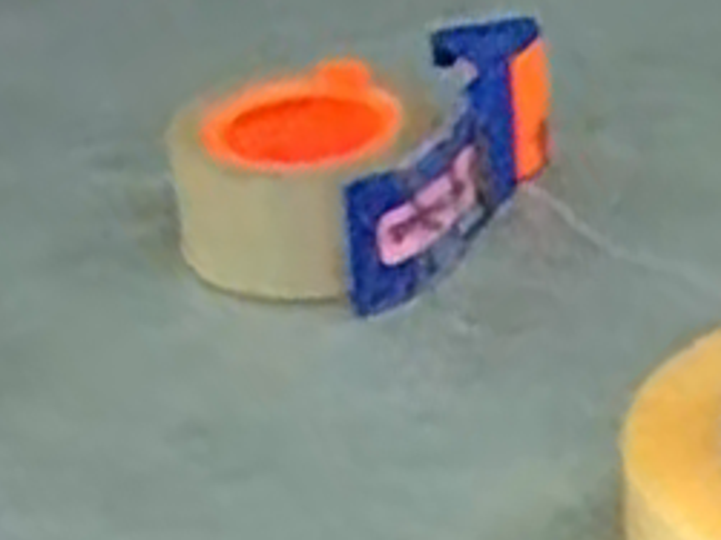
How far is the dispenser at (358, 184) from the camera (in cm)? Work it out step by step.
Endpoints: (180, 239), (550, 132)
True size ≈ 15.2 cm
Apparent size = √((550 − 180)² + (239 − 132)²) = 385 px
Focal length ≈ 1890 px
Distance = focal length × true size / apparent size = 1890 × 15.2 / 385 = 74.6 cm
